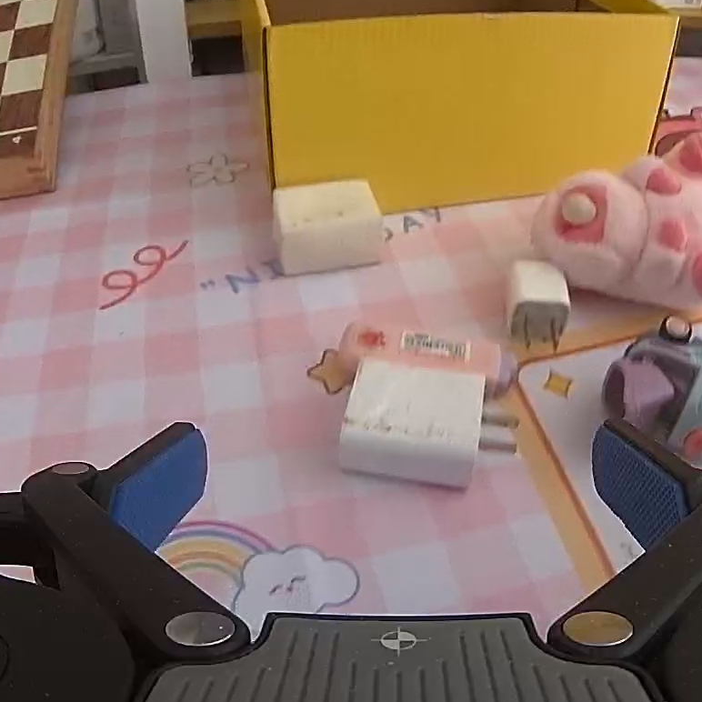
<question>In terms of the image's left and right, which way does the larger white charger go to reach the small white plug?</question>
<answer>right</answer>
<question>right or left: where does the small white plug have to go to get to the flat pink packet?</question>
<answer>left</answer>
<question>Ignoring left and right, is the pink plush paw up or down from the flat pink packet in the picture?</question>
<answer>up</answer>
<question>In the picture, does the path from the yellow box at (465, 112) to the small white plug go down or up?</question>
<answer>down</answer>
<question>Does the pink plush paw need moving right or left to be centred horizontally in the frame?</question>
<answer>left</answer>
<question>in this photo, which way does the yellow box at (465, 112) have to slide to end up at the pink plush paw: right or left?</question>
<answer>right</answer>
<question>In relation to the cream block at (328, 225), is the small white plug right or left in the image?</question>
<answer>right</answer>
